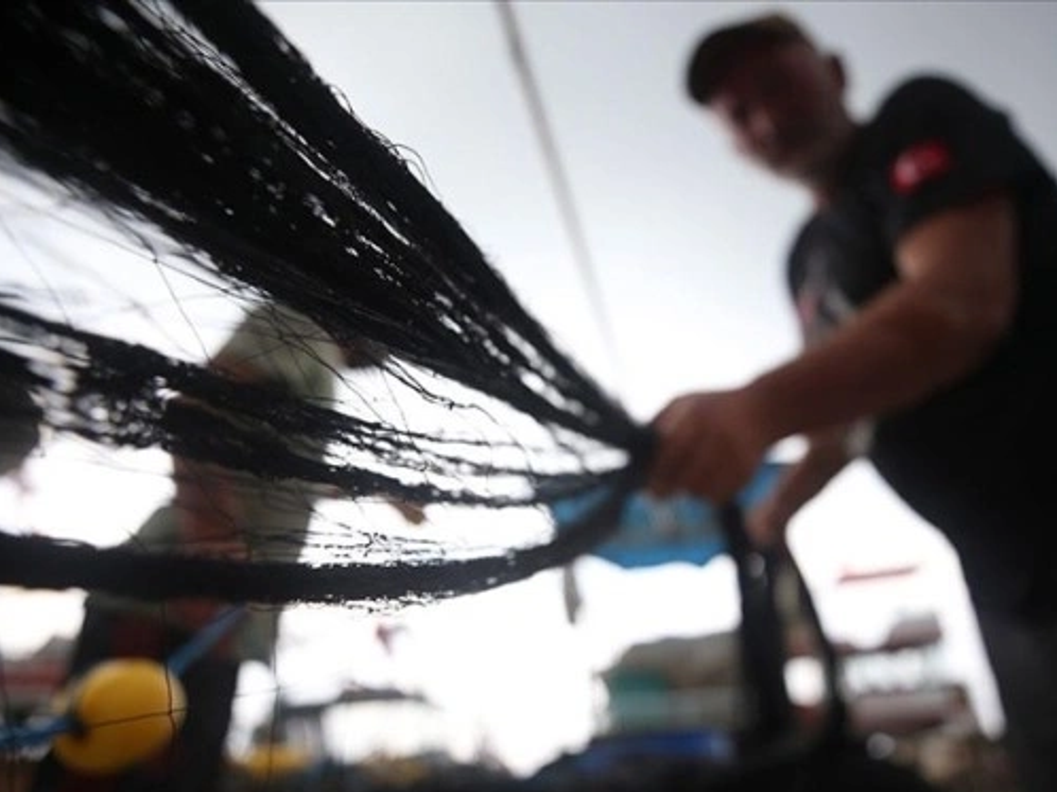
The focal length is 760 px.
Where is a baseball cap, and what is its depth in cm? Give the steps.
Position in the image: (735, 49)
Endpoints: (688, 77), (790, 18)
Apparent span = sqrt((790 - 688)^2 + (77 - 18)^2) = 118 px
Real span: about 21.1 cm
Depth = focal length * real span / apparent span = 760 * 21.1 / 118 = 135.9 cm
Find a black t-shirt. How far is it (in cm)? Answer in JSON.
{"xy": [1047, 383], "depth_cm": 95.7}
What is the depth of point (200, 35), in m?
0.488
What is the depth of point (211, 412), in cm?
56.4
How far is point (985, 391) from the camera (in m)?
1.010
